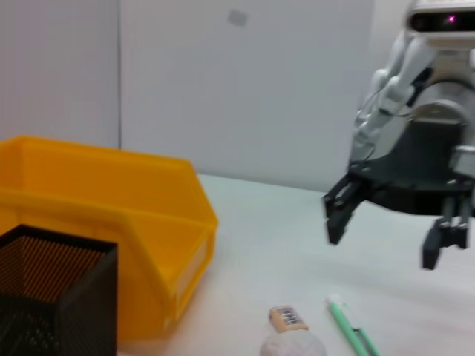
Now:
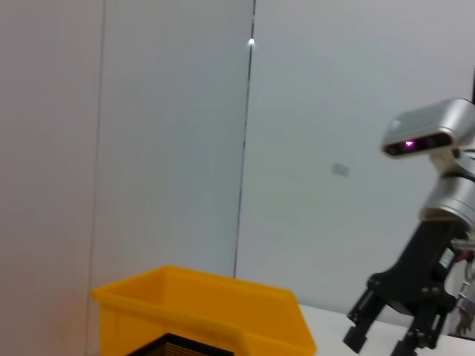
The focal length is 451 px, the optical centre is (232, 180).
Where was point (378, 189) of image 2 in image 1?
[282, 41]
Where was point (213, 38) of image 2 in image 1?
out of view
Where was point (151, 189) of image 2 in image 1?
out of view
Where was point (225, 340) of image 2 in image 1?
[106, 226]
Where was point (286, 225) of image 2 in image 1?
[179, 87]
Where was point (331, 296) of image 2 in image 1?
[230, 163]
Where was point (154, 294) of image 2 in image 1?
[8, 174]
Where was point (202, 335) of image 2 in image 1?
[73, 223]
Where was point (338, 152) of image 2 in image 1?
out of view
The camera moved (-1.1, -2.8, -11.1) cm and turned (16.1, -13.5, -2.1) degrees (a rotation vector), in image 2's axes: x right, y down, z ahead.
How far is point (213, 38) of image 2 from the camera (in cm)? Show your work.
In image 1: out of view, so can't triangulate
Depth by eye ≈ 75.6 cm
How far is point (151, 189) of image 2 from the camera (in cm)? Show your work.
In image 1: out of view, so can't triangulate
Depth by eye ≈ 64.7 cm
